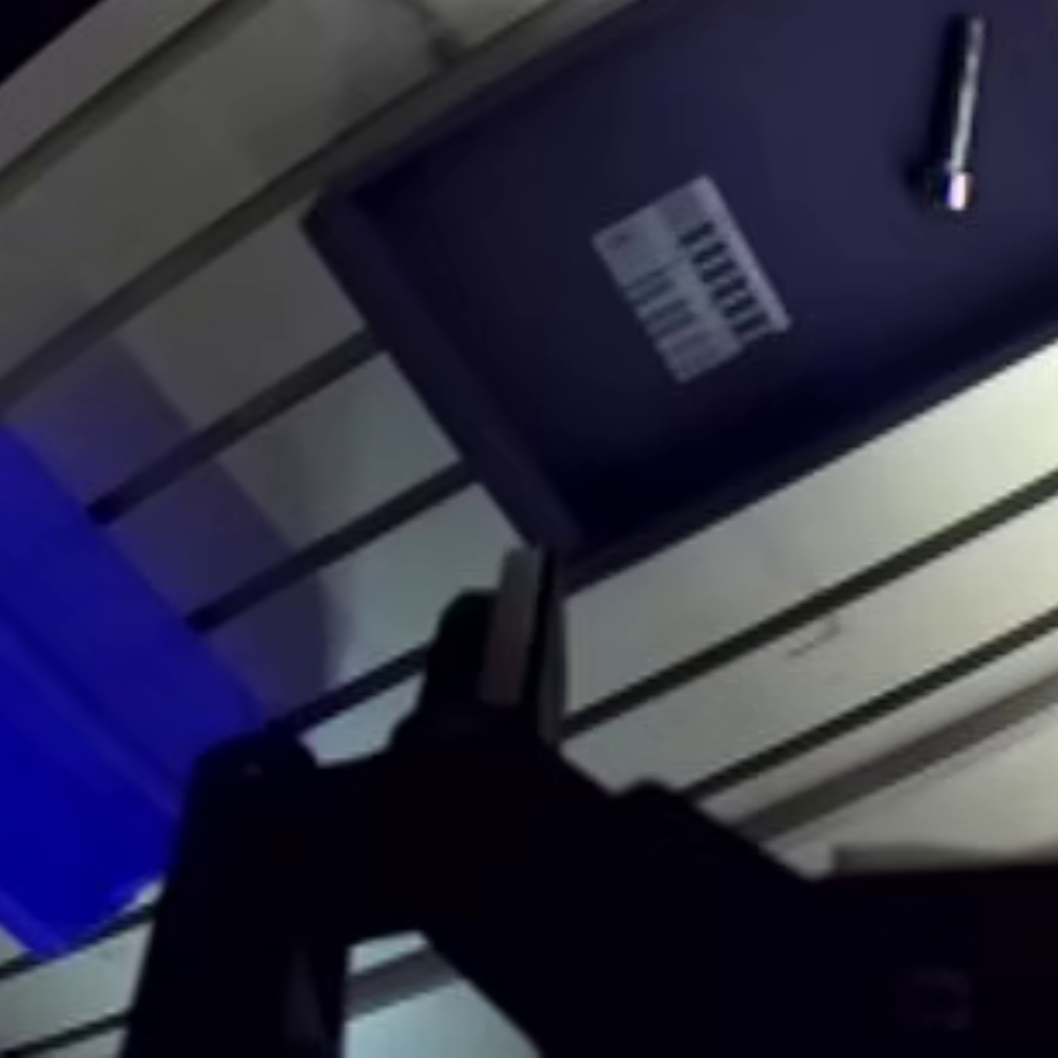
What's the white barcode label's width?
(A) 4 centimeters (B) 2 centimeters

(A)

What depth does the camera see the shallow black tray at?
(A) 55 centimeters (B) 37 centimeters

(B)

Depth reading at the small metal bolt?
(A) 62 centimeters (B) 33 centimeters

(B)

